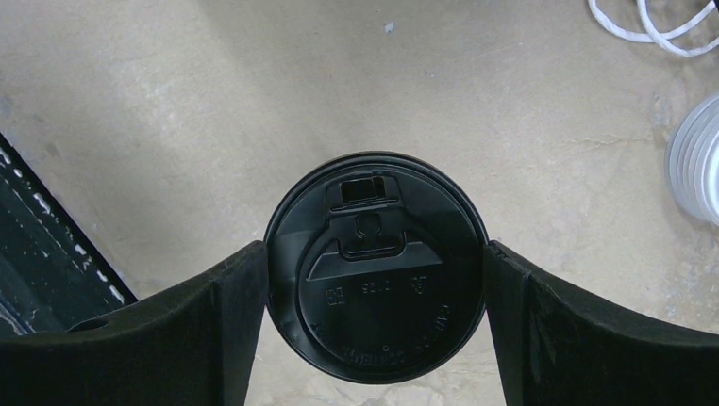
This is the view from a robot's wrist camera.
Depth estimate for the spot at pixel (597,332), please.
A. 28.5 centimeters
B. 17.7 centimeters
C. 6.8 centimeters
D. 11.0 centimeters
C
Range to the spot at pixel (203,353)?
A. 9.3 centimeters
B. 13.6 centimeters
A
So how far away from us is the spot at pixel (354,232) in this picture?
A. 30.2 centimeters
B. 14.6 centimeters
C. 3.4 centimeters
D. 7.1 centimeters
B
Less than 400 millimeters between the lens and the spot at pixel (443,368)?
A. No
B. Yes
B
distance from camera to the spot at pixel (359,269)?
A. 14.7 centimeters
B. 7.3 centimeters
A
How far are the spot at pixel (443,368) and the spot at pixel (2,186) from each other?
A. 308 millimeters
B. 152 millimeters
A
